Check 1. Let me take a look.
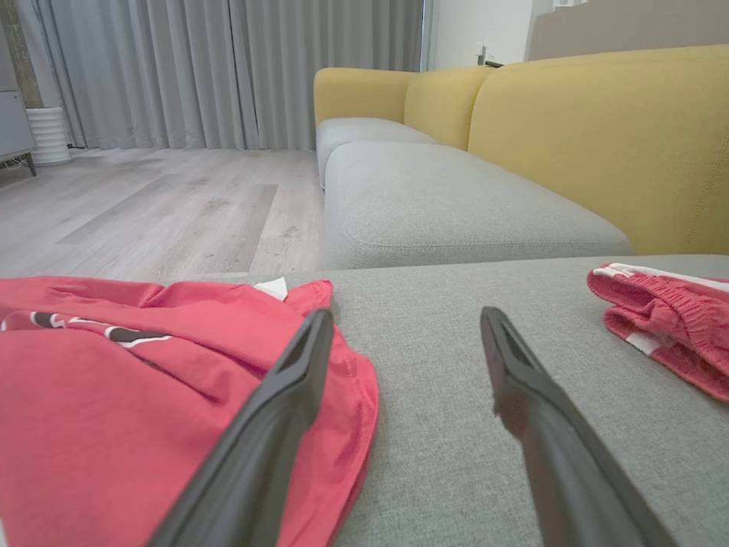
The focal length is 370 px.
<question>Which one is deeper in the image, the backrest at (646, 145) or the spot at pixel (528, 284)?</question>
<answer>the backrest at (646, 145)</answer>
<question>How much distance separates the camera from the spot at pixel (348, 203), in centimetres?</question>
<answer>roughly 74.7 centimeters</answer>
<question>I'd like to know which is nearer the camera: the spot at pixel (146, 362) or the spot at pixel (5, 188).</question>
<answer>the spot at pixel (146, 362)</answer>
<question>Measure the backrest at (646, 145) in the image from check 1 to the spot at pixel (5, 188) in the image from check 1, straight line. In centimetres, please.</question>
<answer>roughly 282.9 centimeters</answer>
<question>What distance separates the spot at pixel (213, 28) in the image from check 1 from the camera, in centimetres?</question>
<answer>roughly 306.6 centimeters</answer>
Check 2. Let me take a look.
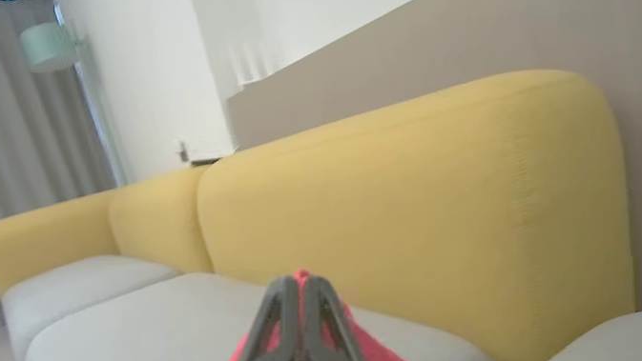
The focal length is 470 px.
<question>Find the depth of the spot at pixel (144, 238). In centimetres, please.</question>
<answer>roughly 196.1 centimeters</answer>
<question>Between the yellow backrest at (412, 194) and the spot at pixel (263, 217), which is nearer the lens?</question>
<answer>the yellow backrest at (412, 194)</answer>
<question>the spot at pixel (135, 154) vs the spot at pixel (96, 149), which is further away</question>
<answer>the spot at pixel (96, 149)</answer>
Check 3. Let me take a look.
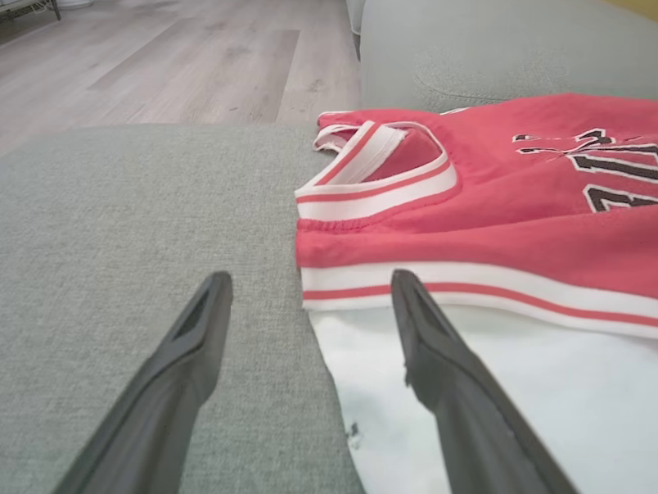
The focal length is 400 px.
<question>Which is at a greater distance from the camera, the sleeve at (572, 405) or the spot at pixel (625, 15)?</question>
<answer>the spot at pixel (625, 15)</answer>
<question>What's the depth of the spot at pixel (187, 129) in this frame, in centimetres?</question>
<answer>roughly 33.6 centimeters</answer>
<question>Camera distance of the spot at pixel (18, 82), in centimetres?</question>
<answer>roughly 144.9 centimeters</answer>
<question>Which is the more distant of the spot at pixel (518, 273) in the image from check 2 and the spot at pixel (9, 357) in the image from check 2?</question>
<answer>the spot at pixel (9, 357) in the image from check 2</answer>
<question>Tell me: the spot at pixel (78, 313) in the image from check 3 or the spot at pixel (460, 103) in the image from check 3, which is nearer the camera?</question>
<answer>the spot at pixel (78, 313) in the image from check 3</answer>
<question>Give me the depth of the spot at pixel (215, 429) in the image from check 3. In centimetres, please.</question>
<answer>roughly 13.1 centimeters</answer>
